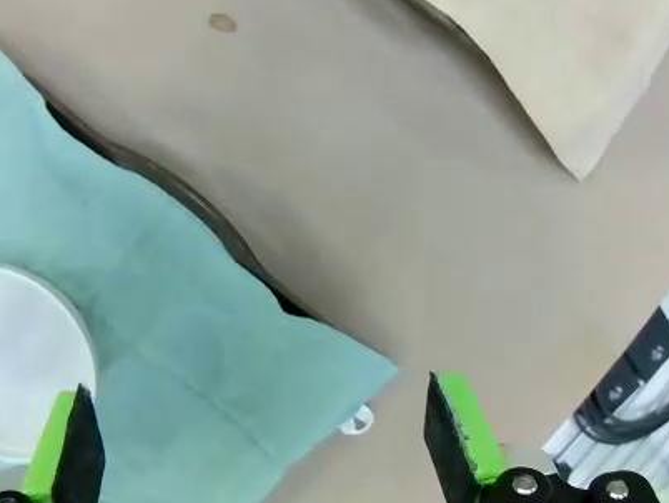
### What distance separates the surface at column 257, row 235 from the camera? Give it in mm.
354 mm

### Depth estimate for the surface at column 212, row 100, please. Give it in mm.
334 mm

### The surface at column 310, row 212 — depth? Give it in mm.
356 mm

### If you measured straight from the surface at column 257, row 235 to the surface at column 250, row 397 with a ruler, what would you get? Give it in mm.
99 mm

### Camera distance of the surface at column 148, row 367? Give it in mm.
351 mm

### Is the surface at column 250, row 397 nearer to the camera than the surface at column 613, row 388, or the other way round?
The surface at column 250, row 397

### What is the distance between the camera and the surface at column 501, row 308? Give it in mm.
389 mm

